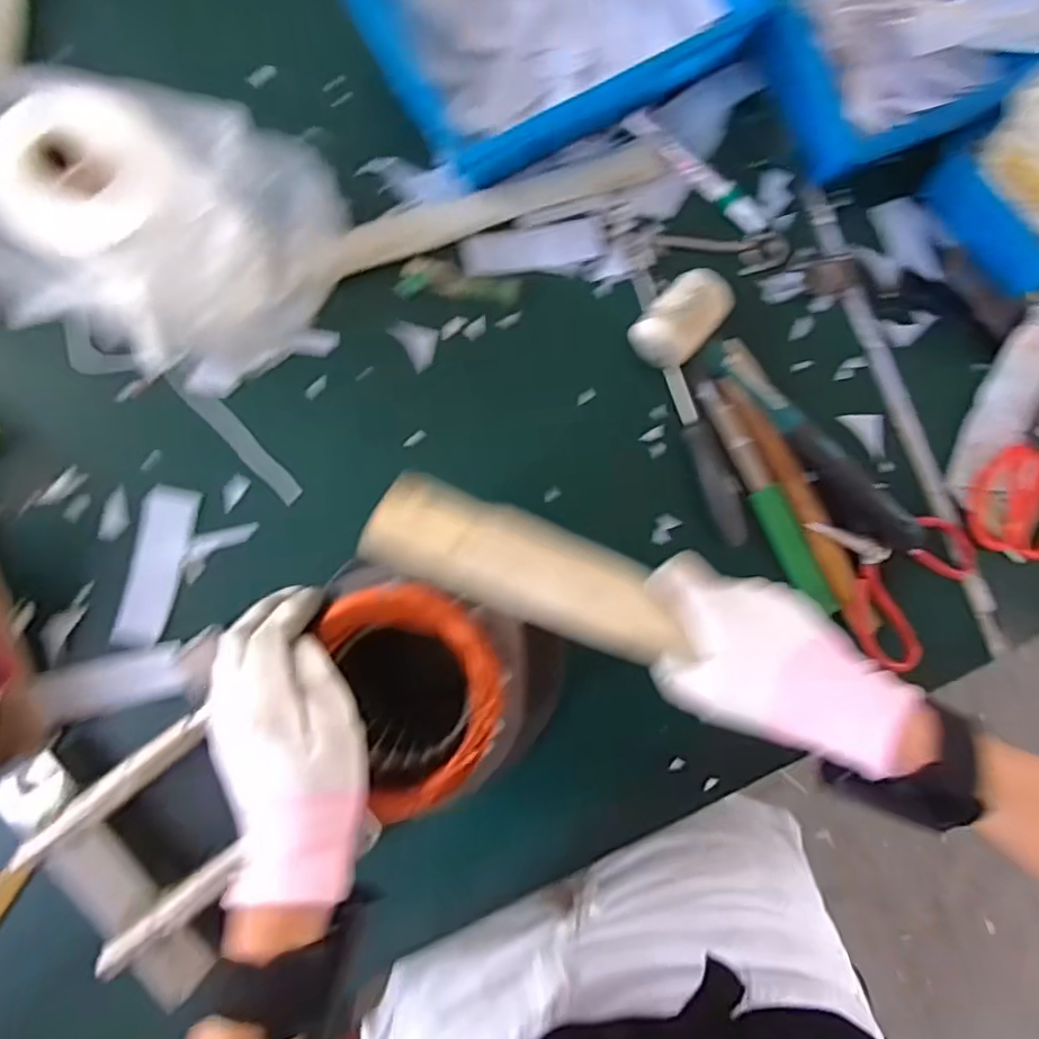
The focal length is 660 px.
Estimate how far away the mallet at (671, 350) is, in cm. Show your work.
Edge pixels: (710, 271), (727, 545)
Actual span across the line of sight: about 22.4 cm
Apparent span = sqrt((727 - 710)^2 + (545 - 271)^2) = 275 px
Distance = focal length * actual span / apparent span = 660 * 22.4 / 275 = 53.8 cm
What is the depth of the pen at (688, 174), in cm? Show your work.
Edge pixels: (631, 115), (768, 233)
Actual span across the line of sight: about 15.3 cm
Apparent span = sqrt((768 - 631)^2 + (233 - 115)^2) = 181 px
Distance = focal length * actual span / apparent span = 660 * 15.3 / 181 = 55.8 cm
